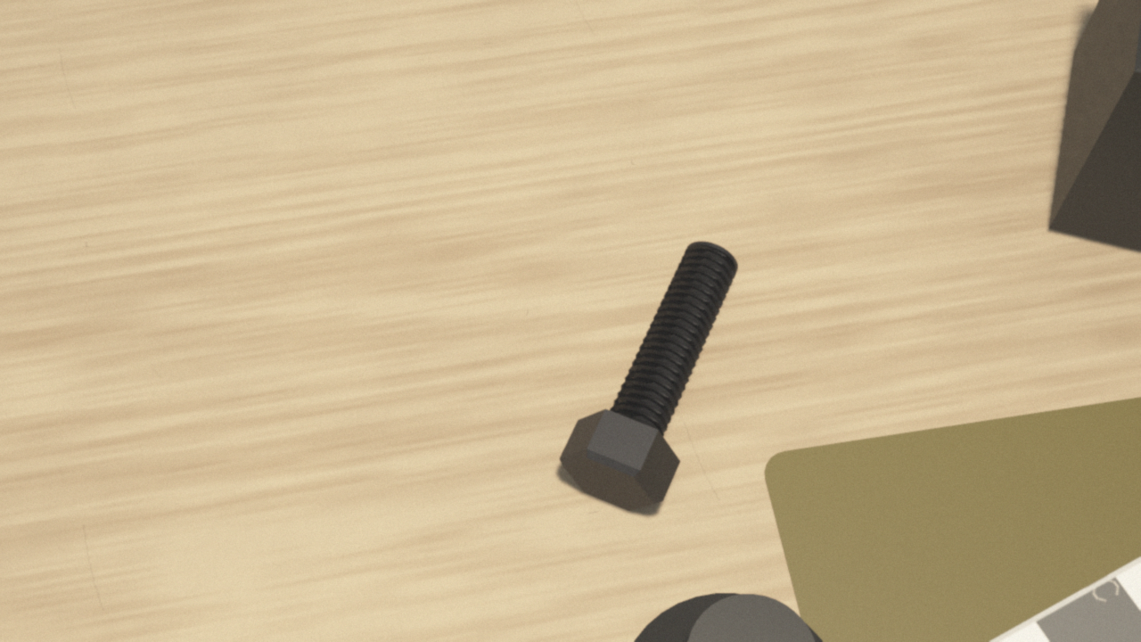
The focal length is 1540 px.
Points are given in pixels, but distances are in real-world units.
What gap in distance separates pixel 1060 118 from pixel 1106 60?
2.30 inches

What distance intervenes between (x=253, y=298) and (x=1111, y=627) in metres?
0.38

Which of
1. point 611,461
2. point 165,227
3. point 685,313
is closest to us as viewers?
point 611,461

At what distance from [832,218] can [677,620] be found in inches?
8.69

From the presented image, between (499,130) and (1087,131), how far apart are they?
0.21 metres

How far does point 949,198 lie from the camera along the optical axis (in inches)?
22.34

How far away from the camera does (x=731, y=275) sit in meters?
0.53

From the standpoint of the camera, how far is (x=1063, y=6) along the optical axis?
2.018 feet

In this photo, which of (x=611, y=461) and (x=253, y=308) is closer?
(x=611, y=461)

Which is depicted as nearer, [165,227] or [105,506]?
[105,506]

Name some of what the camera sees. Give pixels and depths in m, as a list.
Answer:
- bolt [652,390]: 0.497 m

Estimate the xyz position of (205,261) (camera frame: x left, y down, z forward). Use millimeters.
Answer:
(129, -21, 545)

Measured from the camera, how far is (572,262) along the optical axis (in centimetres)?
54.9

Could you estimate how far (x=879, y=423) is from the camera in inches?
20.51

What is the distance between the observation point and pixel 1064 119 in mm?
583

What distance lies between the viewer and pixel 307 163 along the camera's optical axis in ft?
1.86

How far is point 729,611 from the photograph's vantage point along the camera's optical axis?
355 mm

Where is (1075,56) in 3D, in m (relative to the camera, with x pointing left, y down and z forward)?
(-0.195, -0.102, 0.595)
